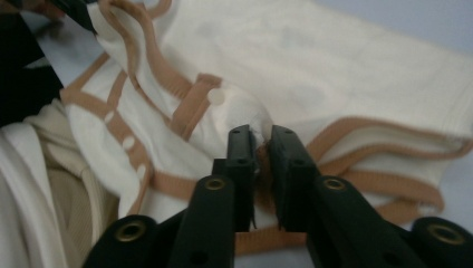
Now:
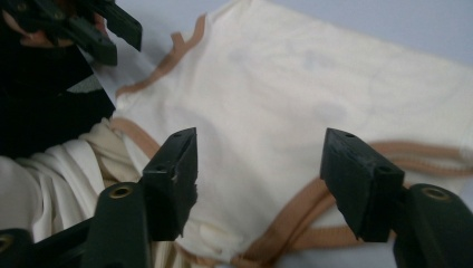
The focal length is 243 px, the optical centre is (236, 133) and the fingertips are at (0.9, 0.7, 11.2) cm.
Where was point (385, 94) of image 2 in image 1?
[365, 76]
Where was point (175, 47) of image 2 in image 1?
[140, 16]
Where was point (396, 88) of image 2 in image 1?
[377, 71]
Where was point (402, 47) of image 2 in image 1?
[382, 28]
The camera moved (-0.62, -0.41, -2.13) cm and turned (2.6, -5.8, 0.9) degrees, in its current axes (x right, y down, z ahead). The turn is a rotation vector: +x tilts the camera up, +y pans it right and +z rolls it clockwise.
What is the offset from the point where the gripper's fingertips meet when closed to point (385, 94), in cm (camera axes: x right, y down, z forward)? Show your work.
In image 1: (365, 76)
Lens distortion: small
Corrected for the turn = (365, 76) rotated by (-2.6, 5.8, -0.9) degrees = (396, 82)
Parallax in y = 82 - 94 = -12 px
Pixels from centre = 82 - 133 = -51 px
Depth = (focal length * move down - pixels from centre * move ahead) / parallax = (243 * (-0.41) - (-51) * (-2.13)) / (-12) = (-99.63 - 108.63) / (-12) = -208.26 / (-12) = 17.4 cm
Right of the camera = (x - centre x) * depth / focal length = (385 - 236) * 17.4 / 243 = 10.7 cm
Down from the camera = (y - centre y) * depth / focal length = (94 - 133) * 17.4 / 243 = -2.8 cm
Offset = (right, down, depth) - fingertips = (10.7, -2.8, 17.4) - (0.9, 0.7, 11.2) = (9.8, -3.5, 6.2) cm
Between the fingers? no
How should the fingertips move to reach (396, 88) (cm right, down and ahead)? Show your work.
In image 1: (377, 71)
Lens distortion: small
Corrected for the turn = (377, 71) rotated by (-2.6, 5.8, -0.9) degrees = (409, 76)
Parallax in x = 409 - 396 = 13 px
Pixels from centre = 409 - 236 = 173 px
Depth = (focal length * move right - pixels from centre * move ahead) / parallax = (243 * (-0.62) - 173 * (-2.13)) / 13 = (-150.66 - (-368.49)) / 13 = 217.83 / 13 = 16.8 cm
Right of the camera = (x - centre x) * depth / focal length = (396 - 236) * 16.8 / 243 = 11.1 cm
Down from the camera = (y - centre y) * depth / focal length = (88 - 133) * 16.8 / 243 = -3.1 cm
Offset = (right, down, depth) - fingertips = (11.1, -3.1, 16.8) - (0.9, 0.7, 11.2) = (10.2, -3.8, 5.6) cm
Between the fingers? no
